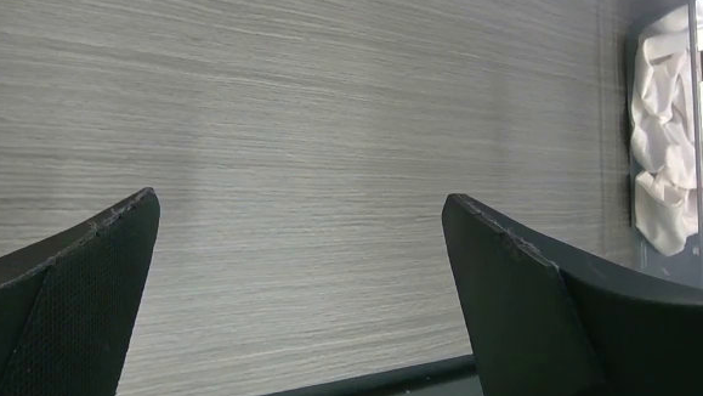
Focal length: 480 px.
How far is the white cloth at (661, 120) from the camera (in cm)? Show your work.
True size ≈ 29.1 cm
Endpoints: (658, 21), (667, 254)
Size in the image = √((667 - 658)² + (254 - 21)²) = 233 px
Depth = focal length × true size / size in the image = 480 × 29.1 / 233 = 59.9 cm
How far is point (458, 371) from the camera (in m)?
0.429
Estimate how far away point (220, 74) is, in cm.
33.3
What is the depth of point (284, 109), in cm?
35.6
